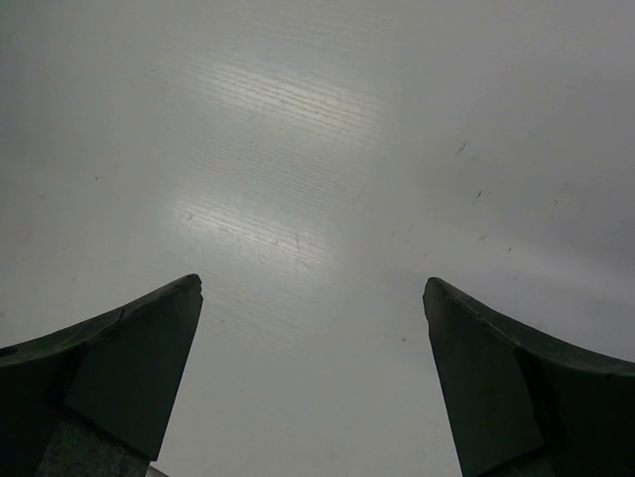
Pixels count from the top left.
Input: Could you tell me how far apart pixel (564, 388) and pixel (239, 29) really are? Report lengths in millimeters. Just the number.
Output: 327
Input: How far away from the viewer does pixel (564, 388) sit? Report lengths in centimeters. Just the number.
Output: 6.1
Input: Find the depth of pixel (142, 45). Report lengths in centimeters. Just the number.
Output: 33.5
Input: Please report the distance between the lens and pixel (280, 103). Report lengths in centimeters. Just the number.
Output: 30.7
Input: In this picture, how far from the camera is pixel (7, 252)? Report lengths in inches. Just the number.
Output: 16.8
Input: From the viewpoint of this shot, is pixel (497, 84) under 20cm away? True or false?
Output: False.
